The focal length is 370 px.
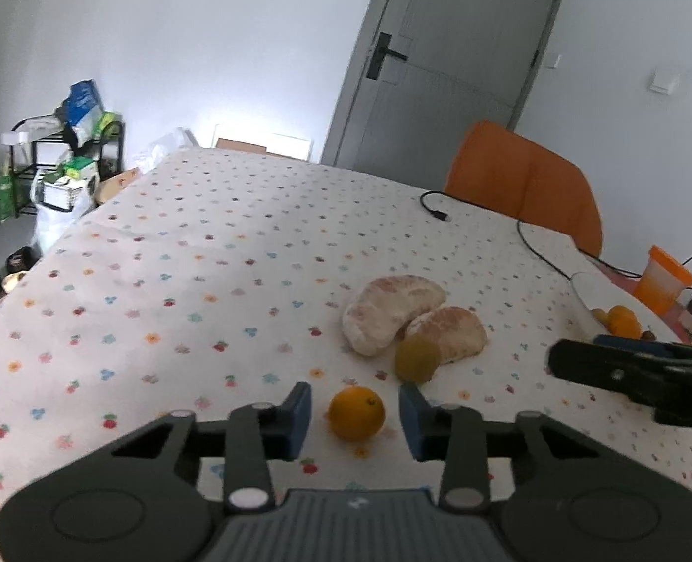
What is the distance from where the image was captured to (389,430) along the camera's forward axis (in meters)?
0.170

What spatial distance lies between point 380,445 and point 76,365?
0.509ft

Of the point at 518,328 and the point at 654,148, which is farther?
the point at 654,148

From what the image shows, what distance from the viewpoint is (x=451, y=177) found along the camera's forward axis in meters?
0.697

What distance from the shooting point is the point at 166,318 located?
0.624ft

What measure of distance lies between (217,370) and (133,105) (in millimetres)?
1805

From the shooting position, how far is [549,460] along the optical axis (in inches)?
2.50

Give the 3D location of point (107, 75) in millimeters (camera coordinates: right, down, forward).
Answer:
(-1156, -1012, 1300)

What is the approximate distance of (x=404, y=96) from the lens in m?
1.543

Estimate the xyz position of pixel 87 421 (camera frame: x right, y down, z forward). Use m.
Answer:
(-0.113, 0.059, 0.123)

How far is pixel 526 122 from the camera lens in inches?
61.09

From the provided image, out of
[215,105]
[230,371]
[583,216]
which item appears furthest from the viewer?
[215,105]

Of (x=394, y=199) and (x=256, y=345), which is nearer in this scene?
(x=256, y=345)

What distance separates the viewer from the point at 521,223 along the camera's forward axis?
0.587m

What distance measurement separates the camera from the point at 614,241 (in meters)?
1.012

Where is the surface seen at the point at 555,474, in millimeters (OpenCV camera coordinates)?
(42, 38, 58)

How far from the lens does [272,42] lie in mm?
1369

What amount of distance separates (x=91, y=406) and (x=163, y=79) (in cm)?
175.9

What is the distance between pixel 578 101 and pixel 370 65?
0.922 meters

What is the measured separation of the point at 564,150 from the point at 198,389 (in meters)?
1.618

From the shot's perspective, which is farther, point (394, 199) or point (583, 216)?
point (583, 216)

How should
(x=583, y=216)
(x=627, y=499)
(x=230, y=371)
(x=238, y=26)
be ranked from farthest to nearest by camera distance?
1. (x=238, y=26)
2. (x=583, y=216)
3. (x=230, y=371)
4. (x=627, y=499)

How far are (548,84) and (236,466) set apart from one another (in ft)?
6.309
